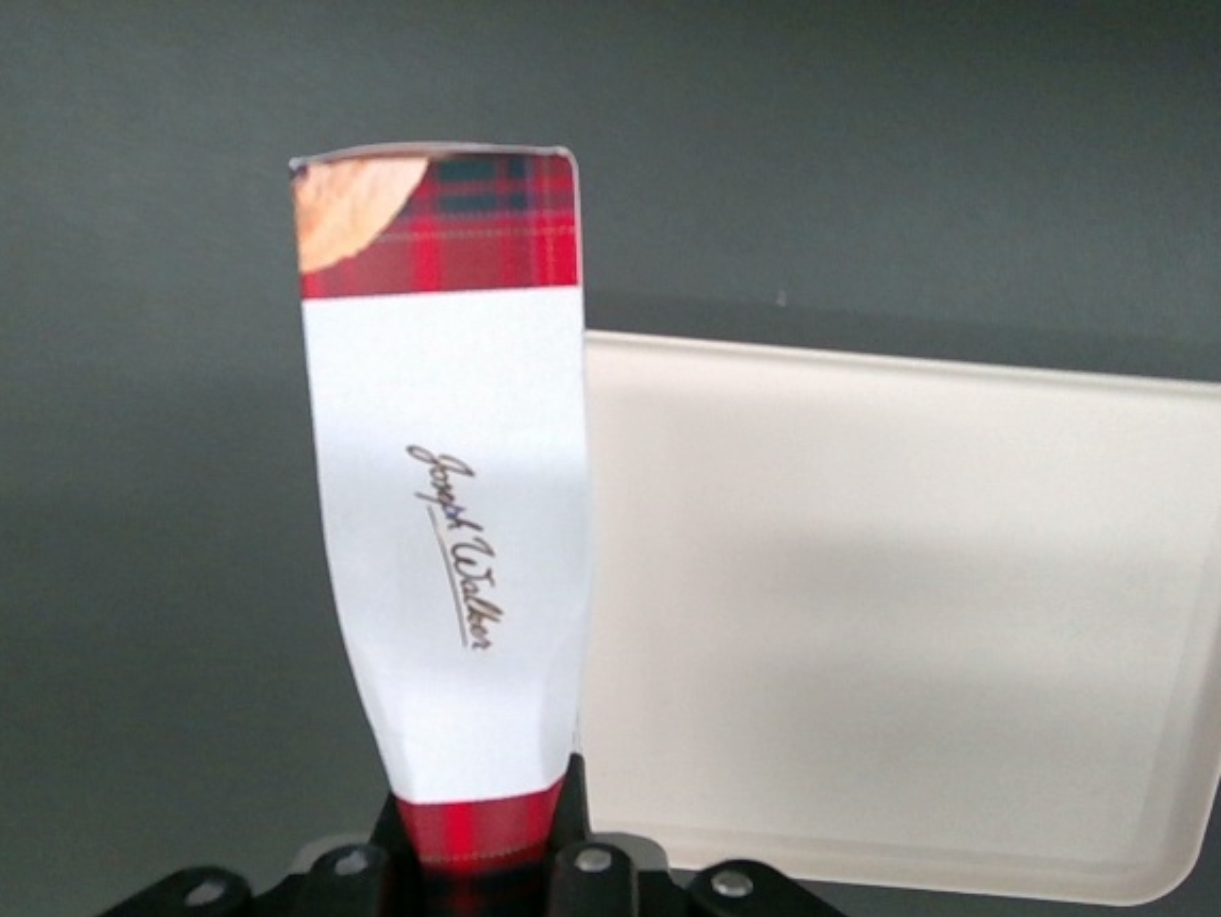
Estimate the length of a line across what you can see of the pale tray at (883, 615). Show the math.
Actual span ~ 26.6 cm
Opposite edges: (877, 883), (919, 363)
Apparent span = sqrt((919 - 877)**2 + (883 - 363)**2) = 522 px
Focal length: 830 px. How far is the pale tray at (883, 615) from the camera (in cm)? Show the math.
Distance from the camera = focal length * actual span / apparent span = 830 * 26.6 / 522 = 42.3 cm
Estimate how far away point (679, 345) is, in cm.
36.9
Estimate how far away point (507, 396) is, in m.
0.113
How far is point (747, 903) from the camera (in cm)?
10.3
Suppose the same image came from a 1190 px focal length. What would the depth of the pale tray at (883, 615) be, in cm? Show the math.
Distance from the camera = focal length * actual span / apparent span = 1190 * 26.6 / 522 = 60.6 cm
